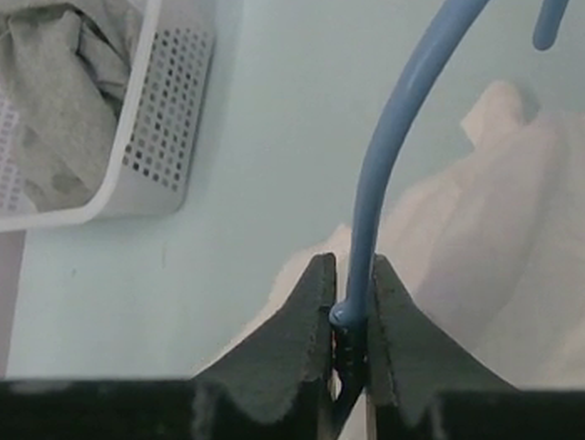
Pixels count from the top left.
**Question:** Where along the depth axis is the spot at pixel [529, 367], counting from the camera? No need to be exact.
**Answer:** 35 cm.

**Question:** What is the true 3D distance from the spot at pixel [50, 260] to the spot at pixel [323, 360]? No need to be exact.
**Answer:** 70 cm.

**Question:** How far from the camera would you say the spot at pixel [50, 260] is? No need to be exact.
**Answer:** 74 cm.

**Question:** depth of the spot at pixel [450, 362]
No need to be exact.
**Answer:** 8 cm.

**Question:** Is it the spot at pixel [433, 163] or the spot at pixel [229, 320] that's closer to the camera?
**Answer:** The spot at pixel [433, 163].

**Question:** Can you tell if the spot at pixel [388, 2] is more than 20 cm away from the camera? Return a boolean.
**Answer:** True

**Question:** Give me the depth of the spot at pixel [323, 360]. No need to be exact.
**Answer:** 9 cm.

